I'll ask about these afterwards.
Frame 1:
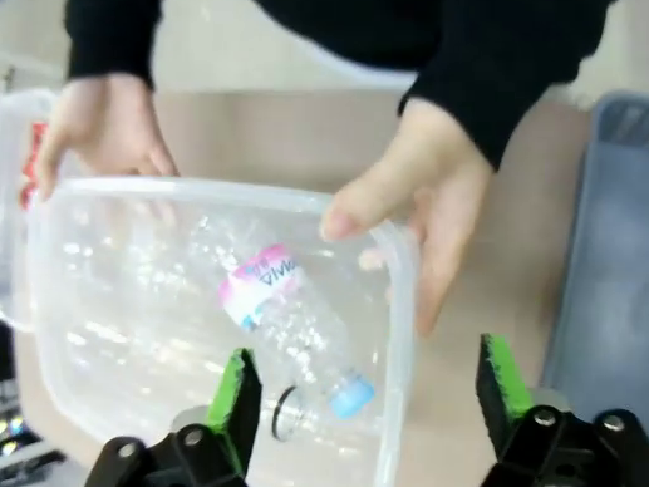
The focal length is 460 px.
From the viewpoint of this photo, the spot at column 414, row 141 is 0.188m away.
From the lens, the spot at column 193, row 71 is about 1.620m away.
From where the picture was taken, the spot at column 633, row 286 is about 0.335m away.
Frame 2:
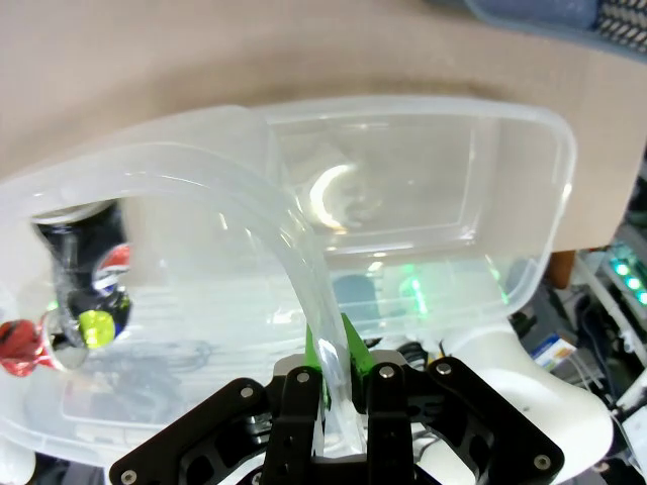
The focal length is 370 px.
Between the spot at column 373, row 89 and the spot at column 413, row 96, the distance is 0.037m.
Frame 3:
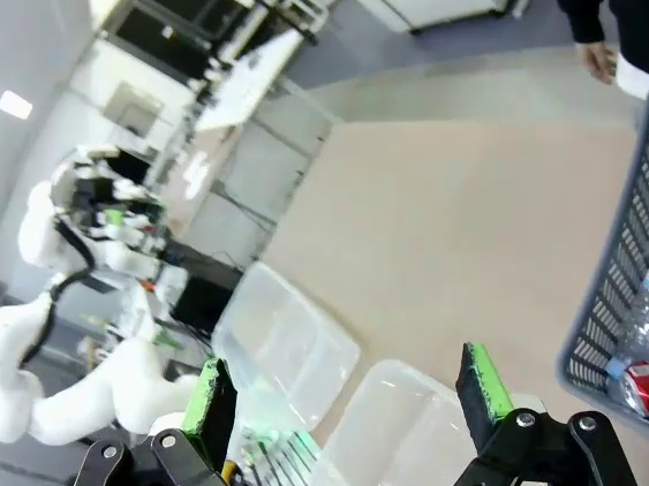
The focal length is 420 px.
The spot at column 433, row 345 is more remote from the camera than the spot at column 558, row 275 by 0.098m.
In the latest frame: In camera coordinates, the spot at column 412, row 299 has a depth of 0.599m.
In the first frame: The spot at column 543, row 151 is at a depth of 0.371m.
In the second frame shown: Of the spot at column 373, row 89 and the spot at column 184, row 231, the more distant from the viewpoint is the spot at column 184, row 231.
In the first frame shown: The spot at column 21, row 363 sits 0.716m from the camera.
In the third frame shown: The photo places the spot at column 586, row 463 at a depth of 0.075m.
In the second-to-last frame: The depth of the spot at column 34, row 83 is 0.254m.
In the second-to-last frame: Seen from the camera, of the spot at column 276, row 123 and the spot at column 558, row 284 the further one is the spot at column 558, row 284.
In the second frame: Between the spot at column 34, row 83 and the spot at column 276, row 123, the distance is 0.261m.
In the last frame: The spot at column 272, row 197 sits 2.913m from the camera.
